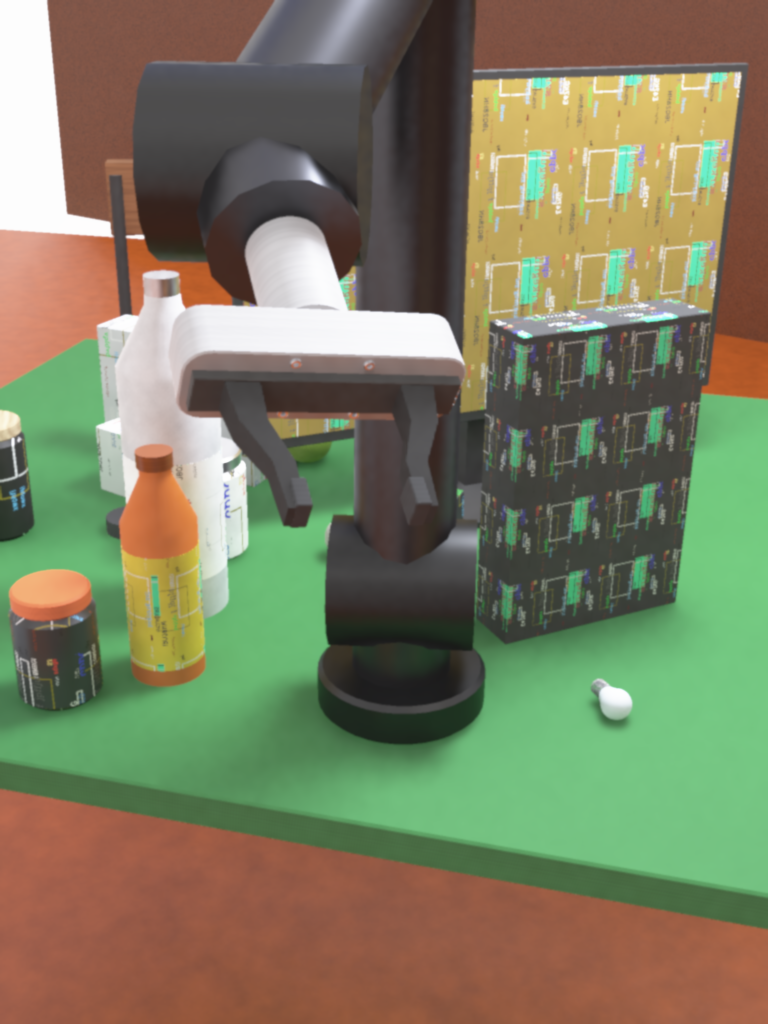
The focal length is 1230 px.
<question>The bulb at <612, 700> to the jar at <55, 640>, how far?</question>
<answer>44.1 centimetres</answer>
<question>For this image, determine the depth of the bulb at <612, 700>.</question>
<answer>97.5 centimetres</answer>
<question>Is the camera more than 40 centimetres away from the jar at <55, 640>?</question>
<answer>yes</answer>
